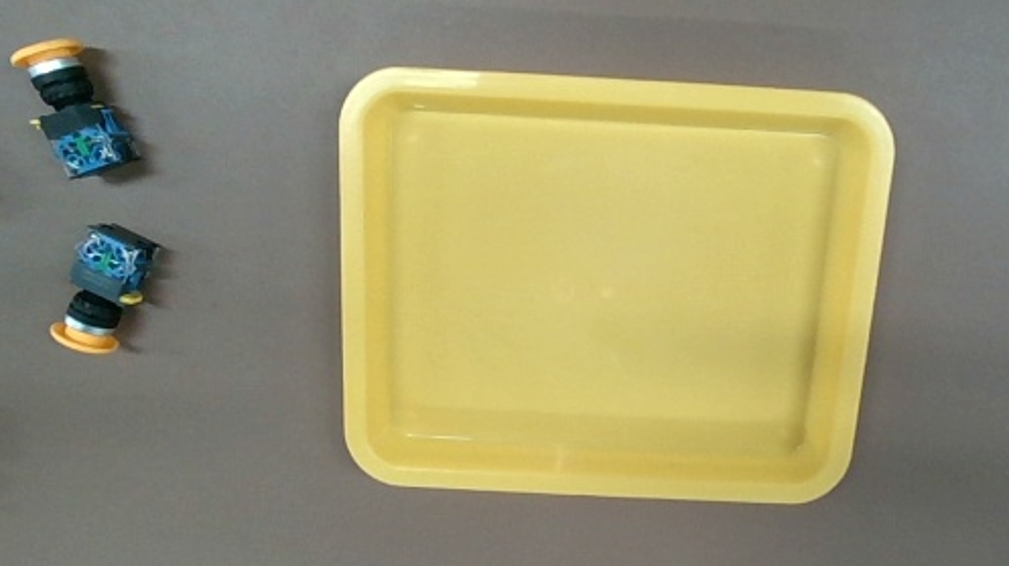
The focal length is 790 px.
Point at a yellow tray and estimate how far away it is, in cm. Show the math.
Position in the image: (618, 285)
Opposite edges: (342, 273), (873, 301)
Size in pixels = √((873 − 342)² + (301 − 273)²) = 532 px
Physical size ≈ 33.4 cm
Distance from the camera = focal length × physical size / size in pixels = 790 × 33.4 / 532 = 49.6 cm
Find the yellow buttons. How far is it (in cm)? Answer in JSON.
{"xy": [68, 100], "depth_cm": 46.4}
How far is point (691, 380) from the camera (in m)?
0.534
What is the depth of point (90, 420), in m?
0.541
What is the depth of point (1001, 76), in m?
0.488
